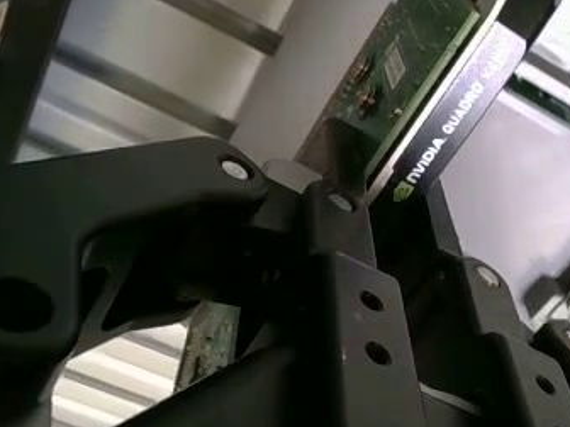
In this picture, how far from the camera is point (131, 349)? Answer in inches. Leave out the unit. 12.8
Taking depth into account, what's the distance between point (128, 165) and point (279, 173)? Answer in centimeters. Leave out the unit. 3.7
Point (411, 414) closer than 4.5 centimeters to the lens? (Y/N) N
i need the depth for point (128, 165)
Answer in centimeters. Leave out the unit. 9.9
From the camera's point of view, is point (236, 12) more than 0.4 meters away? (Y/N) N
